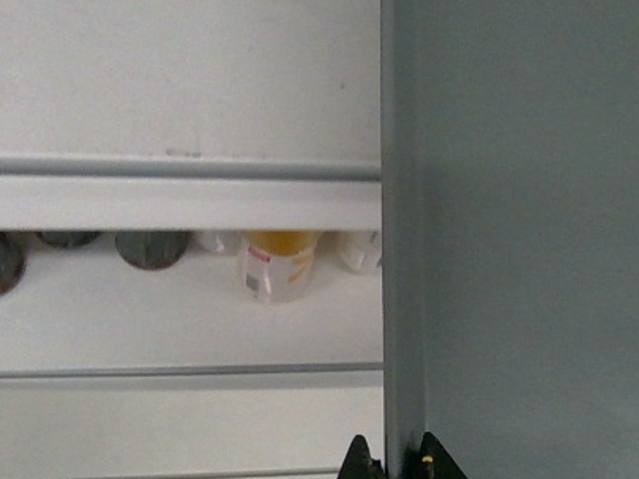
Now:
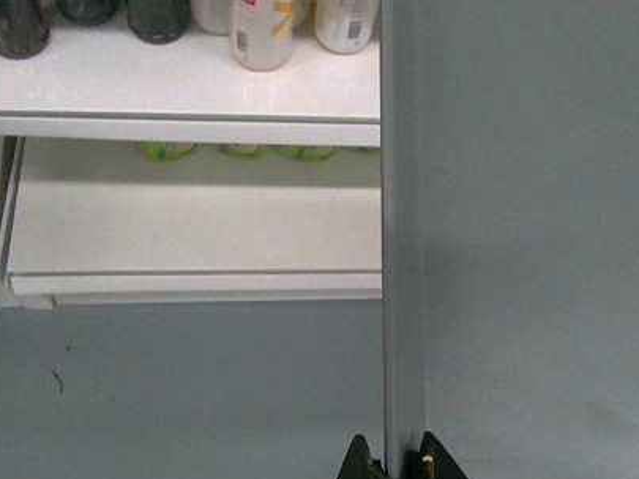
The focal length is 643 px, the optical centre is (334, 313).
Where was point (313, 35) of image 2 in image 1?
[335, 254]
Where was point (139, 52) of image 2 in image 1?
[130, 280]
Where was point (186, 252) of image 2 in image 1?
[186, 452]
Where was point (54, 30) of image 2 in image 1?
[29, 257]
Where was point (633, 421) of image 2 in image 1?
moved
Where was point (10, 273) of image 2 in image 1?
out of view
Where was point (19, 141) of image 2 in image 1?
out of view
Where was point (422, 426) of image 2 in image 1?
on the gripper
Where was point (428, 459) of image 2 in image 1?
on the gripper
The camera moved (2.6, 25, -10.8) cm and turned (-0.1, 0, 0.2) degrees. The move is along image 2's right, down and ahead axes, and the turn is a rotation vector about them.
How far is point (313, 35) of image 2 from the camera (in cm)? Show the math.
In image 1: (335, 254)
Lens distortion: small
Without the rotation = (335, 254) rotated by (0.1, 0, -0.2) degrees = (335, 253)
Shift in y = 253 − 35 = 218 px
Pixels from centre = 253 − 313 = -60 px
Depth = (focal length × move down − pixels from centre × move ahead) / shift = (643 × 25 − (-60) × (-10.8)) / 218 = (16075 − 648) / 218 = 15427 / 218 = 70.8 cm
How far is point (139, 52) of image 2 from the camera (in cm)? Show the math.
In image 1: (130, 280)
Lens distortion: small
Without the rotation = (130, 280) rotated by (0.1, 0, -0.2) degrees = (130, 280)
Shift in y = 280 − 52 = 228 px
Pixels from centre = 280 − 313 = -33 px
Depth = (focal length × move down − pixels from centre × move ahead) / shift = (643 × 25 − (-33) × (-10.8)) / 228 = (16075 − 356.4) / 228 = 15718.6 / 228 = 68.9 cm
